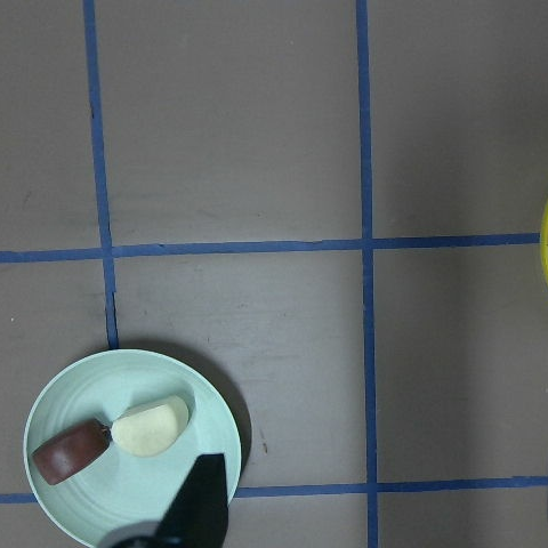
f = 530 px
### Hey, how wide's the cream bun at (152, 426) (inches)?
I'd say 1.7 in.

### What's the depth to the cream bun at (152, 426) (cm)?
Depth: 46.6 cm.

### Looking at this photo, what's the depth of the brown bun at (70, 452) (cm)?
Around 46.7 cm.

